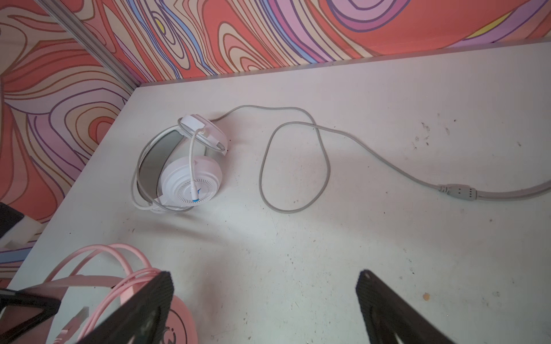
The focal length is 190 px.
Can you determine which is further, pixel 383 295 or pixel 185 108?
pixel 185 108

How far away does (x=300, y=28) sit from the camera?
0.419 metres

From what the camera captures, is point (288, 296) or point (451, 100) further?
point (451, 100)

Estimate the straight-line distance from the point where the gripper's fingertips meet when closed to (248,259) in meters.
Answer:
0.219

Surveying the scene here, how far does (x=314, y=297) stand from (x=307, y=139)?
0.236 metres

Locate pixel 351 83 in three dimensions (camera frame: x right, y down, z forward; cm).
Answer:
(17.4, -16.5, 38.6)

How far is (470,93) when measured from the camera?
0.302 metres

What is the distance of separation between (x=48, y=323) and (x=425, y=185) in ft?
1.716

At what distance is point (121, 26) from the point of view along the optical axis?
53.7 cm

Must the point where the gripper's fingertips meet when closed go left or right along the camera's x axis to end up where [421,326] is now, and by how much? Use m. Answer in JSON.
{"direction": "right", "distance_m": 0.052}

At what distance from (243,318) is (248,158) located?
0.804ft

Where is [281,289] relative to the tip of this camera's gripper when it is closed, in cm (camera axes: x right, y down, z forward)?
(2.4, 10.3, 17.2)

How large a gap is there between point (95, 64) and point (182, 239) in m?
0.642

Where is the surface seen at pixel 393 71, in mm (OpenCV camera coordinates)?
(244, -177, 365)

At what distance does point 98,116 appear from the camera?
637mm

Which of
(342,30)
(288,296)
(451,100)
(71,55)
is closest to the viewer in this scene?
(288,296)

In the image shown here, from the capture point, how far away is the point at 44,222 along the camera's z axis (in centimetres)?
54.0

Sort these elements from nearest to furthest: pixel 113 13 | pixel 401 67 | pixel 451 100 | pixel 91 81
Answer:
1. pixel 451 100
2. pixel 401 67
3. pixel 113 13
4. pixel 91 81

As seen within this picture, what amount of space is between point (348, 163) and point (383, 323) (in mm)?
260

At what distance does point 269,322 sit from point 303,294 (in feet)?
0.186

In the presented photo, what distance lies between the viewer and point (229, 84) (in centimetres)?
51.2

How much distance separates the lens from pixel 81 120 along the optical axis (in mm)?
598

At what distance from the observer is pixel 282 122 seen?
1.304ft

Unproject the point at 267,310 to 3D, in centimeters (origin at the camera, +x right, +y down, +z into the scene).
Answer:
(0.4, 17.6, 26.1)

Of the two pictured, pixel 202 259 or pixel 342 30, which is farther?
pixel 342 30

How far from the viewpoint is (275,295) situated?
26.5 centimetres

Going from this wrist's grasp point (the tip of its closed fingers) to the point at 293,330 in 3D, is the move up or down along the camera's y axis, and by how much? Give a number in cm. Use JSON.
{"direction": "down", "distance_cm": 13.7}
